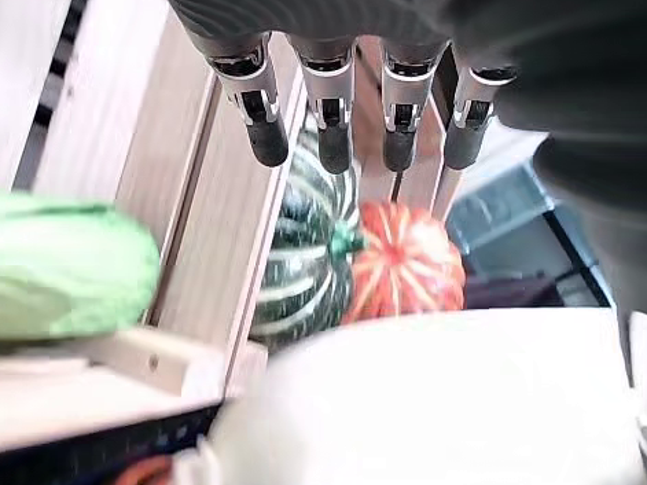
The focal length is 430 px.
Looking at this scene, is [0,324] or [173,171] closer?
[0,324]

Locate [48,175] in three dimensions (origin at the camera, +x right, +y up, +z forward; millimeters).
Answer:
(-179, 43, 307)

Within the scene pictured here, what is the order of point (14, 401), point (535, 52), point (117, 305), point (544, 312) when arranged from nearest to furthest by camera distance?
point (535, 52), point (544, 312), point (14, 401), point (117, 305)

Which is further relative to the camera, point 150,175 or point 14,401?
point 150,175

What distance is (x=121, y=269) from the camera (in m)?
0.26

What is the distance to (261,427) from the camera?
4.44 inches

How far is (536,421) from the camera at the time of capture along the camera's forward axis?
0.11m

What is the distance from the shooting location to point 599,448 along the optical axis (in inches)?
4.09

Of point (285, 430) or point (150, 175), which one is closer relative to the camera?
point (285, 430)

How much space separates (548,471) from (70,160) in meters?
0.33

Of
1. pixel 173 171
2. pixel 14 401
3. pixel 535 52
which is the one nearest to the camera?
pixel 535 52

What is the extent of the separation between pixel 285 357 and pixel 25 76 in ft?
0.85

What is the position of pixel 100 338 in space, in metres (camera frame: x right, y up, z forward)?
(-0.136, -0.060, 0.279)

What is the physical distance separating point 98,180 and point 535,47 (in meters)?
0.34

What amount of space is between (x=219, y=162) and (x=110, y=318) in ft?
0.44

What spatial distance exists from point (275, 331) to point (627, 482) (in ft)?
0.84

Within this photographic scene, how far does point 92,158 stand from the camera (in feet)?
1.07

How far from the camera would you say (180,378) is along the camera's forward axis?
10.34 inches

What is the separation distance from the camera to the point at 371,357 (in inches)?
5.12

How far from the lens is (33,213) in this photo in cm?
23.0

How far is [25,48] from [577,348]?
33.7cm

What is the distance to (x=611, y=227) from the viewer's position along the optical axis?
0.06m

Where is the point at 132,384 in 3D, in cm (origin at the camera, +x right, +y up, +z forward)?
(-11.1, -8.4, 26.2)
